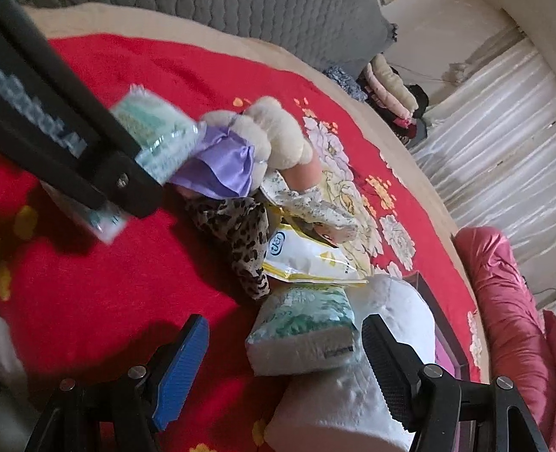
Q1. Depth estimate for the paper roll at (348, 409), please. Answer in m. Roughly is fine.
A1. About 0.09 metres from the camera.

Q2. checking depth order, point (177, 380) or point (473, 262) nearer the camera?
A2. The nearer one is point (177, 380).

Q3. What's nearer the camera in this picture, point (466, 249) or point (434, 125)?
A3. Going with point (466, 249).

Q4. Measured from the camera, is point (199, 370) farther than point (457, 314)? Answer yes or no.
A4. No

Q5. How far is the paper roll at (348, 409) to point (177, 380) in m? Roughly is fine.
A5. Estimated: 0.07 metres.

Q6. Depth of point (441, 338) from the viewer in m? Roughly is fine.
A6. 0.32 metres or so.

